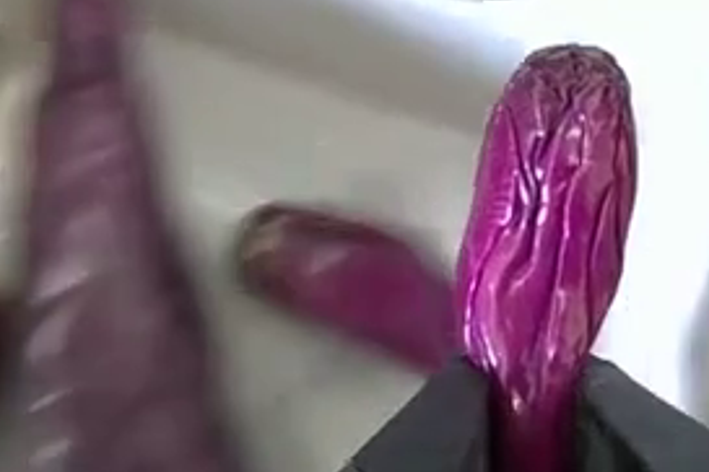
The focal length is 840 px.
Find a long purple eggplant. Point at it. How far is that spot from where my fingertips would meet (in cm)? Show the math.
Where the fingertips would meet: pixel (526, 394), depth ≈ 11.0 cm
Long purple eggplant: pixel (328, 265), depth ≈ 16.7 cm
Ahead = object depth - fingertip depth = 16.7 - 11.0 = 5.7 cm
Right of the fingertips ≈ -3.4 cm
Down from the fingertips ≈ -1.5 cm
Distance = √(ahead² + right² + down²) = √(5.7² + (-3.4)² + (-1.5)²) = 6.8 cm
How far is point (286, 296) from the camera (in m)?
0.168
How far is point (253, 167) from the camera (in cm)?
17.6
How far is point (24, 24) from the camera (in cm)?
17.4
